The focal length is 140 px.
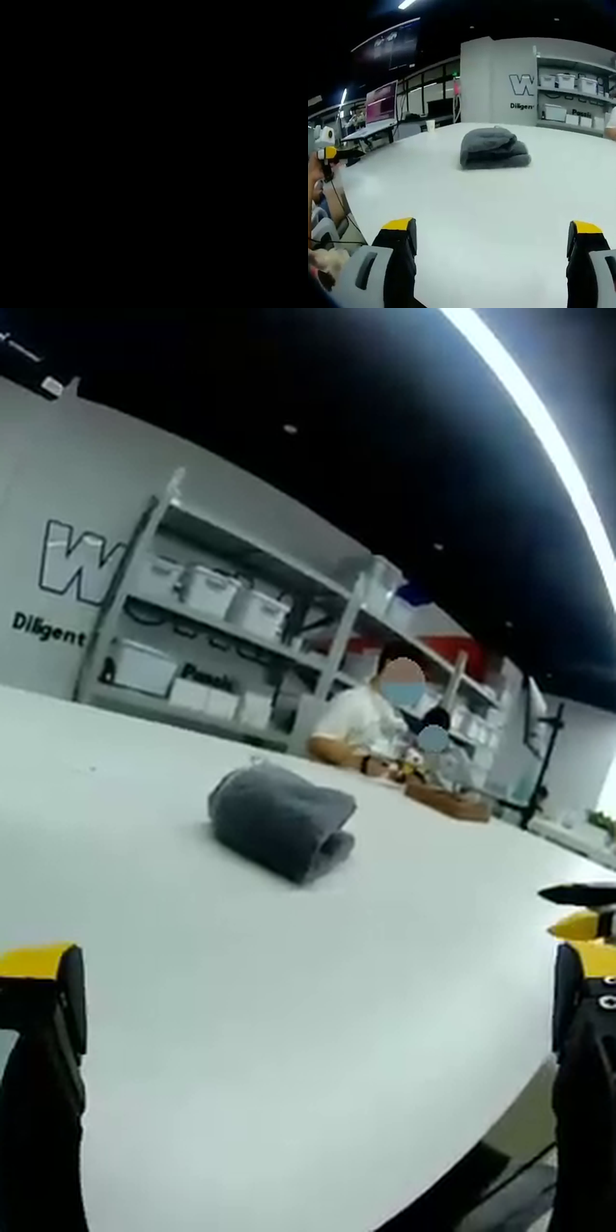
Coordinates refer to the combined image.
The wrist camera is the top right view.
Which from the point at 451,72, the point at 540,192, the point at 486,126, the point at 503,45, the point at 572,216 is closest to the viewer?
the point at 572,216

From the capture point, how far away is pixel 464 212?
0.724 feet

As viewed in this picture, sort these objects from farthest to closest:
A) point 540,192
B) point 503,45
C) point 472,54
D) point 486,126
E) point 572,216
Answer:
point 472,54
point 503,45
point 486,126
point 540,192
point 572,216

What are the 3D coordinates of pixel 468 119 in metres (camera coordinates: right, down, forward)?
(0.125, -0.789, 3.058)

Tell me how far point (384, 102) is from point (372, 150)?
0.294 m

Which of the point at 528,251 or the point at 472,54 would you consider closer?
the point at 528,251

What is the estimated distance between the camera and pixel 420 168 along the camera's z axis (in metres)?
0.408

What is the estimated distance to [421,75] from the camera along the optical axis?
401.3 cm

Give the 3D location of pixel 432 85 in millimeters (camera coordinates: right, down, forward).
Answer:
(-1043, -2182, 3926)

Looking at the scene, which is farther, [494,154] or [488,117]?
[488,117]

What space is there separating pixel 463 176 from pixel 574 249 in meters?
0.297

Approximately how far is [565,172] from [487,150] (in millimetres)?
228

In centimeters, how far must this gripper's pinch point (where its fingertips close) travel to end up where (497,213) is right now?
9.6

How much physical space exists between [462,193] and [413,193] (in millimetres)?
114

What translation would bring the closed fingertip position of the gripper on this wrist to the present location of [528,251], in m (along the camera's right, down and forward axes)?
(0.044, 0.067, 0.004)

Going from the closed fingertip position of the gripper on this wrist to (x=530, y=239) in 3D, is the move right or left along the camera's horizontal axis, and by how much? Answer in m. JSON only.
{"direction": "right", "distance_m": 0.055}

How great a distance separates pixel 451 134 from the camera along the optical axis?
2.852 ft

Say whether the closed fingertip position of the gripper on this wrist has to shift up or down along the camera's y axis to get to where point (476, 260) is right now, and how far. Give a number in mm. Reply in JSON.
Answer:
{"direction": "down", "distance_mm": 71}

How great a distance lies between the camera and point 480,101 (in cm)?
278.7

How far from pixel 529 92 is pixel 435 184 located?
271.9 centimetres

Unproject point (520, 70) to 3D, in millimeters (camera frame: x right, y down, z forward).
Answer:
(1103, -1744, 2197)

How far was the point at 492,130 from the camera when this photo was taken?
0.411 m

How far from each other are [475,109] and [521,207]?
2898 mm

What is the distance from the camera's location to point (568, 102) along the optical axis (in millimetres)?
1860

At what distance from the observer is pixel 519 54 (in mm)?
2072

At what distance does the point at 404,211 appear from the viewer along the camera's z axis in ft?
0.753
